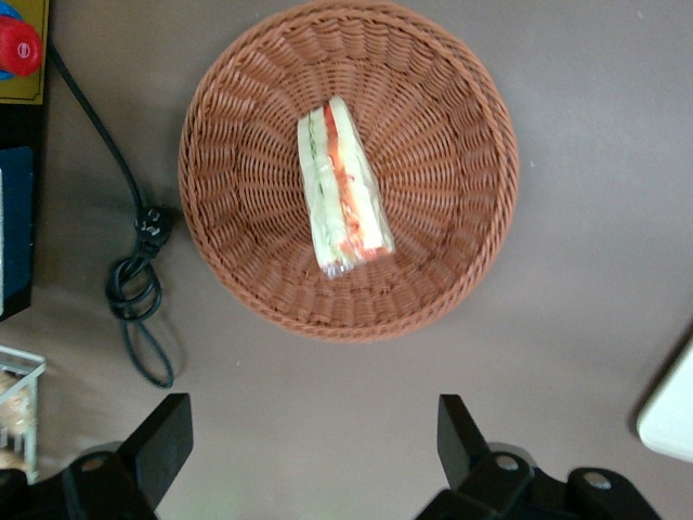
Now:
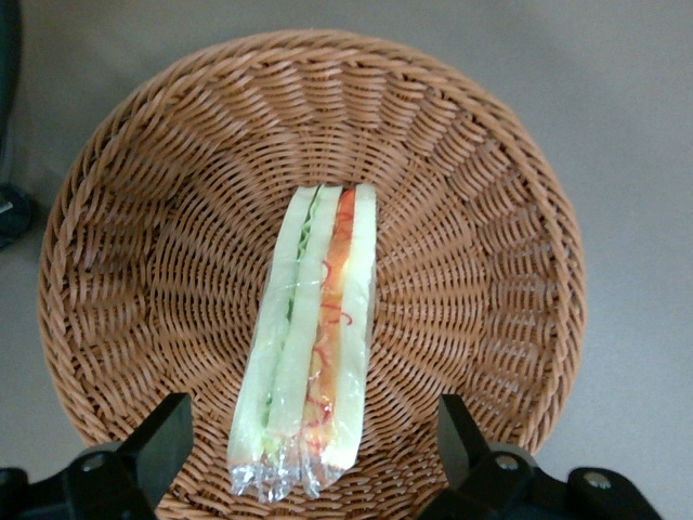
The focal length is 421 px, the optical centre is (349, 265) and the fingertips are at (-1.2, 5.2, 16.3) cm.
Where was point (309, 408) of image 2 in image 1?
[348, 228]
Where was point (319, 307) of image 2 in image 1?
[335, 179]
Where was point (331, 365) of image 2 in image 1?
[351, 204]
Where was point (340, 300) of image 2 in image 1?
[344, 170]
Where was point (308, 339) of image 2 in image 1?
[335, 198]
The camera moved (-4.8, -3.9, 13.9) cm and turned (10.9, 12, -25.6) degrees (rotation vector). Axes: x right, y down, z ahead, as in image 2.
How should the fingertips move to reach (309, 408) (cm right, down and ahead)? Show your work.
Match in image 1: (348, 228)
Lens distortion: small
Corrected for the turn = (348, 228) rotated by (-10.9, -12, 25.6) degrees = (260, 289)
Parallax in y = 289 - 408 = -119 px
Pixels from centre = 289 - 265 = 24 px
Depth = (focal length * move down - pixels from centre * move ahead) / parallax = (421 * (-3.9) - 24 * 13.9) / (-119) = (-1641.9 - 333.6) / (-119) = -1975.5 / (-119) = 16.6 cm
Right of the camera = (x - centre x) * depth / focal length = (309 - 349) * 16.6 / 421 = -1.6 cm
Down from the camera = (y - centre y) * depth / focal length = (408 - 265) * 16.6 / 421 = 5.6 cm
Offset = (right, down, depth) - fingertips = (-1.6, 5.6, 16.6) - (-1.2, 5.2, 16.3) = (-0.4, 0.4, 0.3) cm
Between the fingers? yes
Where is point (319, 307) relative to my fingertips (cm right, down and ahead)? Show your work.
Match in image 1: (335, 179)
Lens distortion: small
Corrected for the turn = (335, 179) rotated by (-10.9, -12, 25.6) degrees = (270, 240)
Parallax in y = 240 - 307 = -67 px
Pixels from centre = 240 - 265 = -25 px
Depth = (focal length * move down - pixels from centre * move ahead) / parallax = (421 * (-3.9) - (-25) * 13.9) / (-67) = (-1641.9 - (-347.5)) / (-67) = -1294.4 / (-67) = 19.3 cm
Right of the camera = (x - centre x) * depth / focal length = (319 - 349) * 19.3 / 421 = -1.4 cm
Down from the camera = (y - centre y) * depth / focal length = (307 - 265) * 19.3 / 421 = 1.9 cm
Offset = (right, down, depth) - fingertips = (-1.4, 1.9, 19.3) - (-1.2, 5.2, 16.3) = (-0.2, -3.3, 3.0) cm
Between the fingers? no
